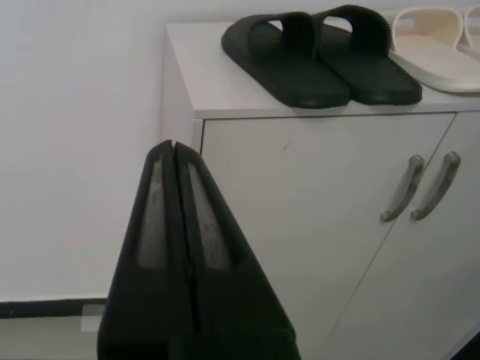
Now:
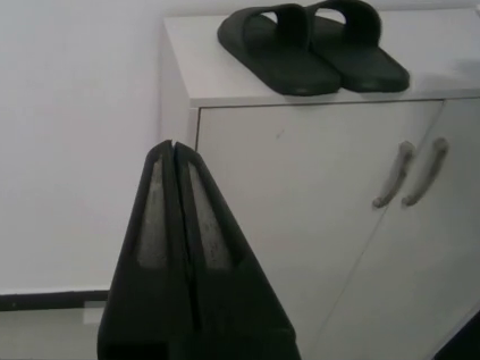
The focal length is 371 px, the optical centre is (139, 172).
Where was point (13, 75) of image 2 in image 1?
[11, 81]
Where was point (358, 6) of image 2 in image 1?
[366, 15]
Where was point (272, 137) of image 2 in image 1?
[279, 150]
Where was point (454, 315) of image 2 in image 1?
[461, 329]
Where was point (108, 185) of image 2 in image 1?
[108, 193]
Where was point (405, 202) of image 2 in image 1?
[414, 216]
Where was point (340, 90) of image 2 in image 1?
[350, 102]
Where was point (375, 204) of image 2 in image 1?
[382, 218]
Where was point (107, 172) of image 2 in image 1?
[107, 179]
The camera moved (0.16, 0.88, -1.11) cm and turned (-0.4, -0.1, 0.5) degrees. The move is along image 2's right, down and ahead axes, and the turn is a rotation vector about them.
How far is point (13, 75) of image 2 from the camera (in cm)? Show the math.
Match in image 1: (11, 81)
Lens distortion: small
With the camera's turn undone = (11, 81) rotated by (0.4, 0.1, -0.5) degrees = (11, 79)
Shift in y = 79 - 75 = 4 px, too small to triangulate
Depth ≈ 52.7 cm
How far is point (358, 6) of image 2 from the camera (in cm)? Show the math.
Match in image 1: (366, 15)
Lens distortion: too large to triangulate
Depth ≈ 35.7 cm
